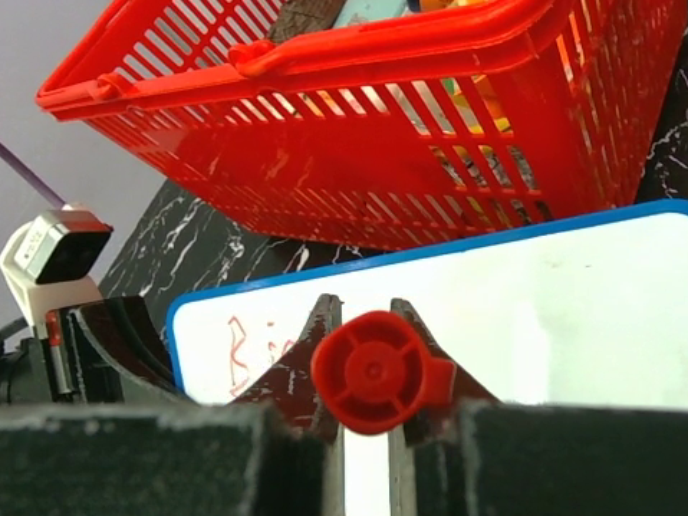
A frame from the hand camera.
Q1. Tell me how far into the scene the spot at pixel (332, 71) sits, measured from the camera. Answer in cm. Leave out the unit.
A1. 24.7

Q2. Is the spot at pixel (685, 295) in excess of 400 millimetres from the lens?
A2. Nope.

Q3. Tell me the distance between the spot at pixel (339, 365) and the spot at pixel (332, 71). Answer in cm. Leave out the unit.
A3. 19.7

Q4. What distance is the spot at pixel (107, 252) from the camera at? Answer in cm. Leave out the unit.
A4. 78.4

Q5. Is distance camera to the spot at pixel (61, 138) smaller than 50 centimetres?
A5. Nope.

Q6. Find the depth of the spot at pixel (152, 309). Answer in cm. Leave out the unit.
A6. 65.4

